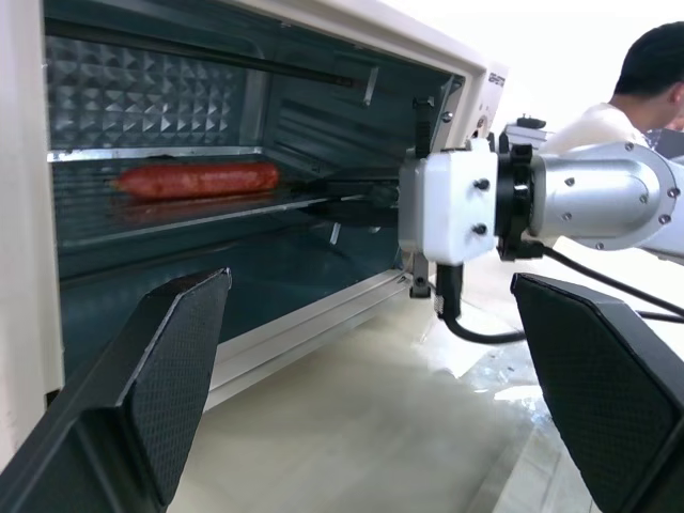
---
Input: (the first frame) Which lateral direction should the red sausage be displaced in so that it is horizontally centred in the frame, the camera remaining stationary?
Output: Right
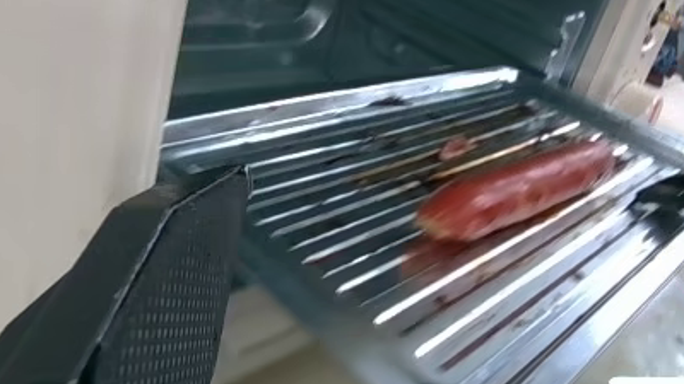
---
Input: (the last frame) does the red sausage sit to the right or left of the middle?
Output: Right
